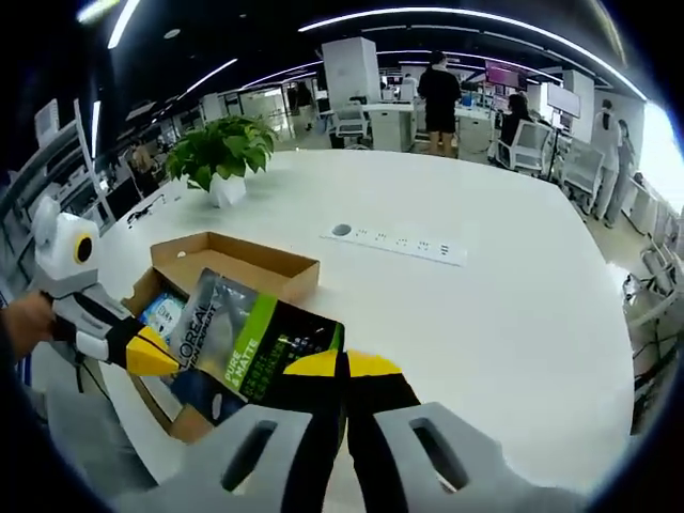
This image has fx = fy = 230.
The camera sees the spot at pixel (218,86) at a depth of 168.9 inches.
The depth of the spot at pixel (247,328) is 5.7 inches.
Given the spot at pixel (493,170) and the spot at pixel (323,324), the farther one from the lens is the spot at pixel (493,170).
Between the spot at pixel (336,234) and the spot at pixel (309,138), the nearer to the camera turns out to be the spot at pixel (336,234).
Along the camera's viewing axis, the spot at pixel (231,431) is 1.7 inches out.
